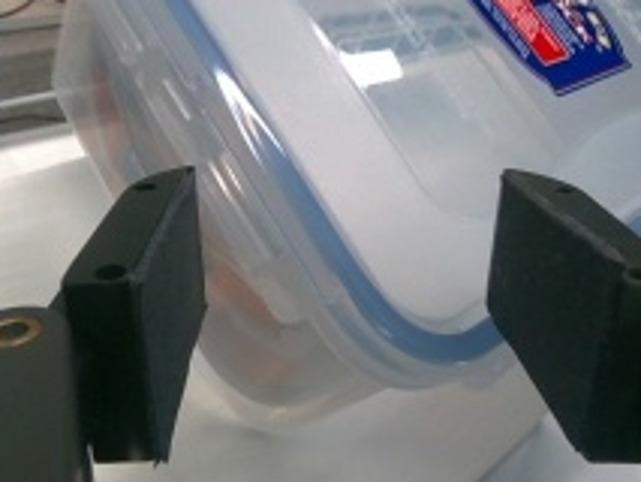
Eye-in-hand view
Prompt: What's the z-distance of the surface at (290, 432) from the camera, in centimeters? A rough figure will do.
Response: 36 cm

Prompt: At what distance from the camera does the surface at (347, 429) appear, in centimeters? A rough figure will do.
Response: 37 cm

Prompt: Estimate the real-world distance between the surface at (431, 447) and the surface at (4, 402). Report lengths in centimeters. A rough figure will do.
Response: 35 cm

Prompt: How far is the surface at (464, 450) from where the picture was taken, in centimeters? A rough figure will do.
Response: 39 cm

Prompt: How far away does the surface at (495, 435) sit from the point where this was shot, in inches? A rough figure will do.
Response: 16 in

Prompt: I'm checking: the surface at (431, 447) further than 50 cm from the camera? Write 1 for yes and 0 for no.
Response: 0

